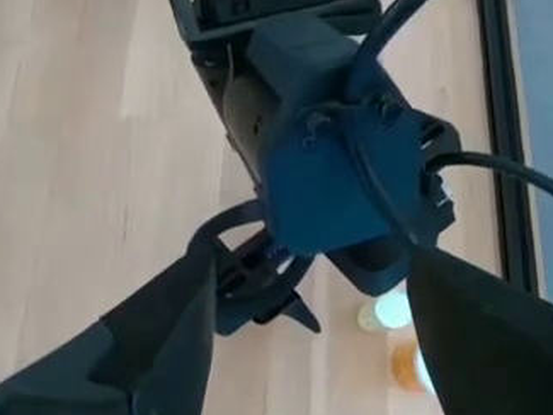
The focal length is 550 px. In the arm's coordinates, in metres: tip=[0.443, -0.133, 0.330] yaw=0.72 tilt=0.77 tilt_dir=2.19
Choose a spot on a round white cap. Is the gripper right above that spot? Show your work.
Round white cap: pixel (392, 322)
Where the gripper would land: (233, 382)
Gap right in the picture ≈ 0.106 m
Gap up in the picture ≈ 0.036 m
Picture right, in the arm's axes = (cos(yaw), sin(yaw)) = (cos(0.72), sin(0.72)) = (0.752, 0.659)
Picture up, in the arm's axes = (-sin(yaw), cos(yaw)) = (-0.659, 0.752)
Move = gap right × picture right + gap up × picture up = 0.106 × (0.752, 0.659) + 0.036 × (-0.659, 0.752) = (0.056, 0.097) m
New position = tip + move = (0.443, -0.133) + (0.056, 0.097) = (0.499, -0.036) m
Length of the move = √(0.056² + 0.097²) = 0.112 m
Lined up (within 0.02 m)? 0.112 ≥ 0.02, so no
